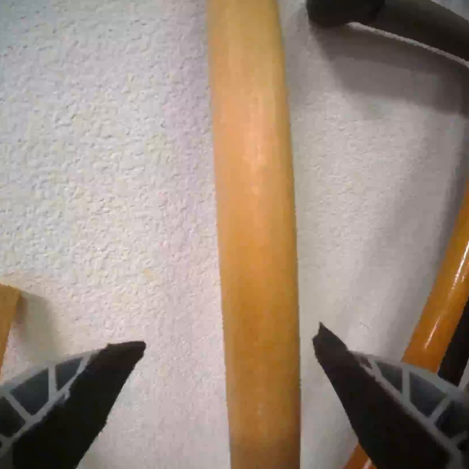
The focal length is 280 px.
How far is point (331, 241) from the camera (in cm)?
22.1
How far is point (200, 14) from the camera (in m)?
0.143
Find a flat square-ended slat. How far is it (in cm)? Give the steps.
Position in the image: (255, 231)
Edges: (220, 279), (297, 275)
Span in pixels = √((297 - 220)² + (279 - 275)²) = 77 px
Actual span ≈ 2.8 cm
Distance = focal length × actual span / span in pixels = 280 × 2.8 / 77 = 10.2 cm
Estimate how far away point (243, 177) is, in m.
0.095
